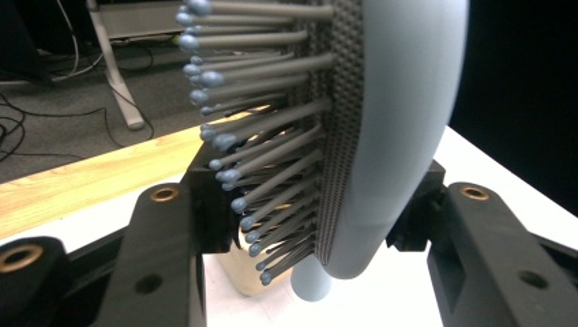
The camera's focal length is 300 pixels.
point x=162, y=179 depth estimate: 41 cm
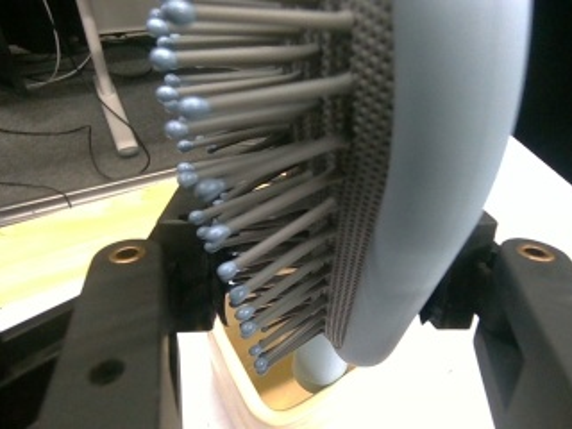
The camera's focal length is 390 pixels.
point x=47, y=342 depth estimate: 7 cm
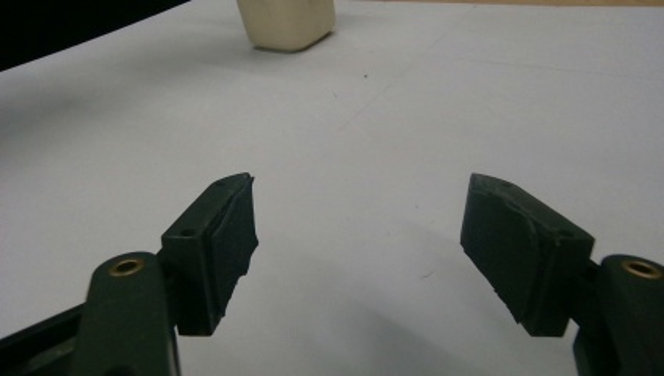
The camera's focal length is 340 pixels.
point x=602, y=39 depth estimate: 27 cm
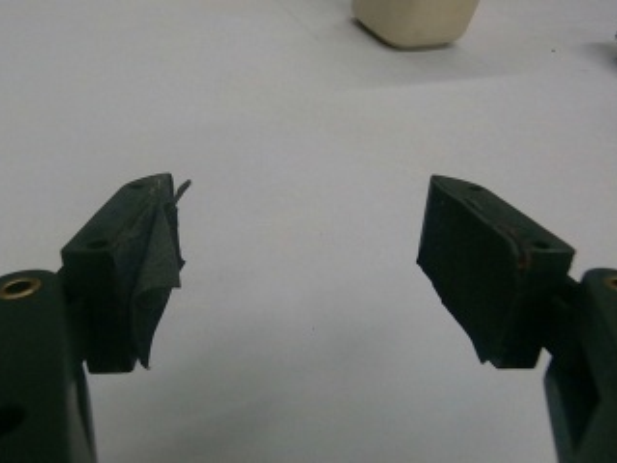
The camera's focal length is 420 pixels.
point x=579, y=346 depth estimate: 7 cm
